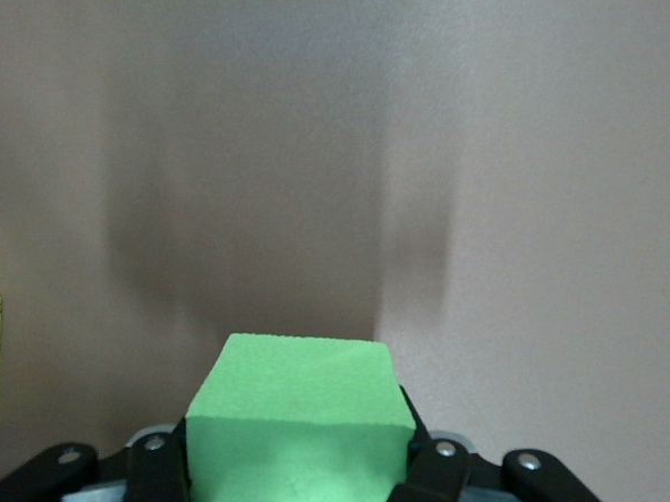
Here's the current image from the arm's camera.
- What's the camera depth reading for the surface at (492, 360) (cm)?
= 19.3
- distance from camera to the surface at (153, 171) (cm)?
= 18.6
- distance camera the surface at (556, 343)
[cm]
= 19.1
- What's the depth of the surface at (624, 218) in this frame (cm)?
= 18.4
- Distance of the surface at (168, 102) from the lens (cm)?
= 18.3
- Estimate the distance from the camera to the surface at (656, 356). [cm]
= 19.1
- If you stretched a string from the surface at (656, 356) straight to the surface at (492, 360), how long would it be (cm)?
= 7.2
- What's the spatial distance between the surface at (168, 102) and the surface at (624, 218) (cm)?
= 19.8
